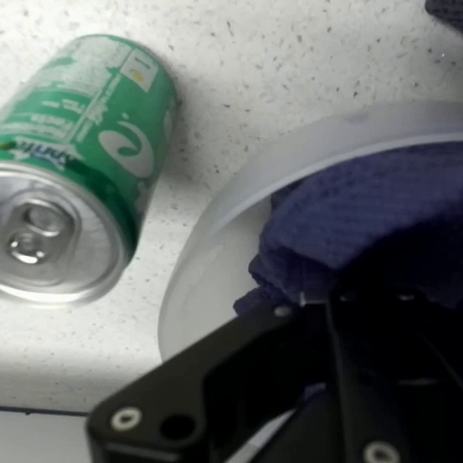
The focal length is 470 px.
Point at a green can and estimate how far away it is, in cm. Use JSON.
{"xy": [61, 148], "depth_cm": 12.4}
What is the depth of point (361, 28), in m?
0.193
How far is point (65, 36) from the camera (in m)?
0.196
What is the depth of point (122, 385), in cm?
35.6
